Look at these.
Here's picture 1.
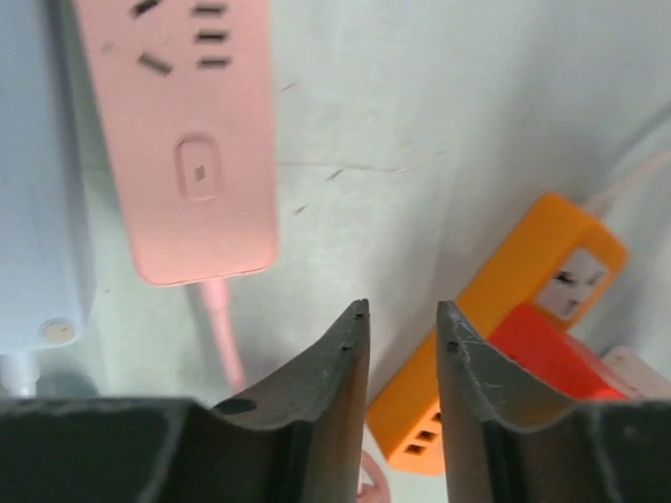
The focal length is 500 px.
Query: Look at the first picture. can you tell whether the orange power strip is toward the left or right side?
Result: Right
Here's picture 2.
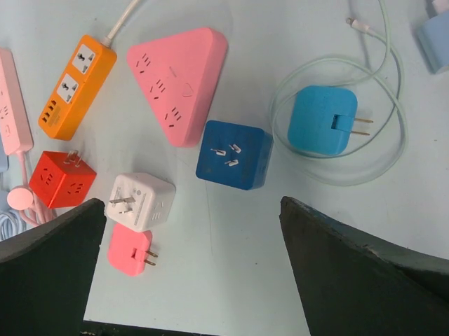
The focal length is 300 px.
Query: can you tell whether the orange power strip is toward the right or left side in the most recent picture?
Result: Left
